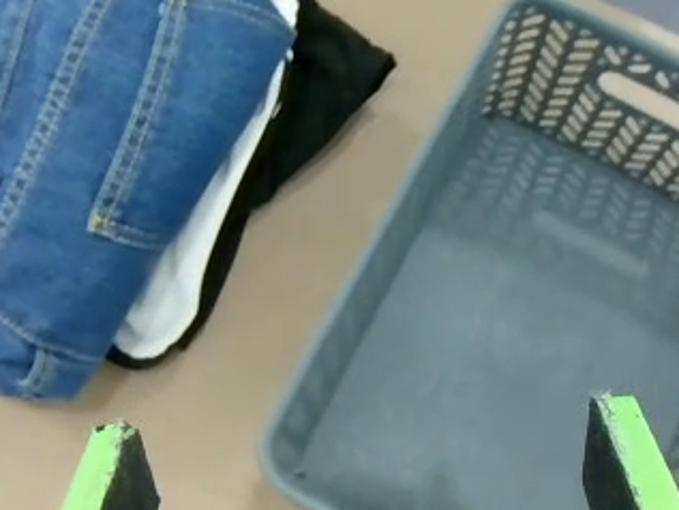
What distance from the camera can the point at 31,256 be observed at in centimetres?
35.3

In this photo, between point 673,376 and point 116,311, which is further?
point 673,376

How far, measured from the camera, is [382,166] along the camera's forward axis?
1.675 ft

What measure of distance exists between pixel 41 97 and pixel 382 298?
224 mm

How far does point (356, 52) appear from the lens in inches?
19.42

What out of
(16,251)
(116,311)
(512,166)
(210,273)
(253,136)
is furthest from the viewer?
(512,166)

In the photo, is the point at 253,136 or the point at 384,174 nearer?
the point at 253,136

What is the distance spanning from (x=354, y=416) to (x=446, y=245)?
0.122 meters

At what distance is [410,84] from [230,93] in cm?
19.3

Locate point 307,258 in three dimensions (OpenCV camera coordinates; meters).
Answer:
(-0.020, 0.002, 0.487)

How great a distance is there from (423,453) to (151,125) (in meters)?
0.238

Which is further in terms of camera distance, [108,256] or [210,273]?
[210,273]

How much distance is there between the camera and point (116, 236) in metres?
0.361

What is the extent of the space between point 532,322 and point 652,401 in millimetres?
92

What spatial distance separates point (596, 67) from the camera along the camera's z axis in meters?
0.436

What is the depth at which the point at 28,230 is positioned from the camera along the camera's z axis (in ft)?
1.161

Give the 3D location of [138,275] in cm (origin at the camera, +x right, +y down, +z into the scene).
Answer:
(-10.0, 1.0, 38.1)

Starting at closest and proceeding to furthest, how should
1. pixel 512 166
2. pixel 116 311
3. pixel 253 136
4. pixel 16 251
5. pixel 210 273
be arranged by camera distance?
pixel 16 251 → pixel 116 311 → pixel 253 136 → pixel 210 273 → pixel 512 166

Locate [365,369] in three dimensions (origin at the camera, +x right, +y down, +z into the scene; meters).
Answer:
(0.015, 0.068, 0.459)

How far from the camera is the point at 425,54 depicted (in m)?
0.541

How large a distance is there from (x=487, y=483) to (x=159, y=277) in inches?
8.79

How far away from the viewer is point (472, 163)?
1.658 feet

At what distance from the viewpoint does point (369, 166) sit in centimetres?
51.0
